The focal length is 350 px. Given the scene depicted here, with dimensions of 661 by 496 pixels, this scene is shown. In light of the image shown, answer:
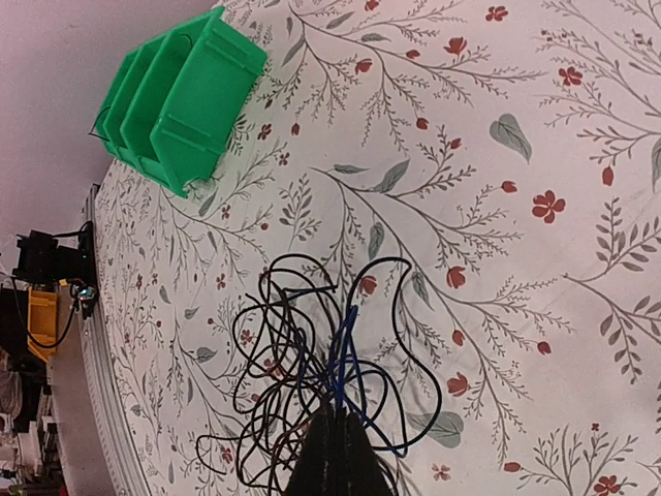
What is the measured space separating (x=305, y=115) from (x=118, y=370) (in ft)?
1.321

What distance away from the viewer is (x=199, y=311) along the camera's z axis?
0.983ft

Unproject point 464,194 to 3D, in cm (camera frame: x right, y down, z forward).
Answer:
(7.2, -2.8, 18.1)

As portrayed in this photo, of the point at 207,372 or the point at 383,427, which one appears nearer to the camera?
the point at 383,427

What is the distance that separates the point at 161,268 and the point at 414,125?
0.303 meters

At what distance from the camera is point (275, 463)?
0.192m

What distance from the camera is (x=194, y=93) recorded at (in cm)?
28.5

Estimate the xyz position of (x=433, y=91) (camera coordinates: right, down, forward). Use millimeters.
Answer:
(65, -99, 205)

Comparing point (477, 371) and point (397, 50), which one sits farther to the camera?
point (397, 50)

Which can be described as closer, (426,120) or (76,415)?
(426,120)

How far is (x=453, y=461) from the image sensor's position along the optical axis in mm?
151

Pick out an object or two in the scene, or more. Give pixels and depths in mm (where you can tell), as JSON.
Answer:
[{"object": "blue cable", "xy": [349, 357]}, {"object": "bin", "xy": [181, 93], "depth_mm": 274}]

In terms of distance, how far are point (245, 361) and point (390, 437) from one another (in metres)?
0.127

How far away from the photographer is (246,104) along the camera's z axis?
0.329 meters

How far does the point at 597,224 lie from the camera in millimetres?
136

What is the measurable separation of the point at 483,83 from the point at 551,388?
6.82 inches

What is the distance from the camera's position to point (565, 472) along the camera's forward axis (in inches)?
4.60

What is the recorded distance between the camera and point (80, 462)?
0.478m
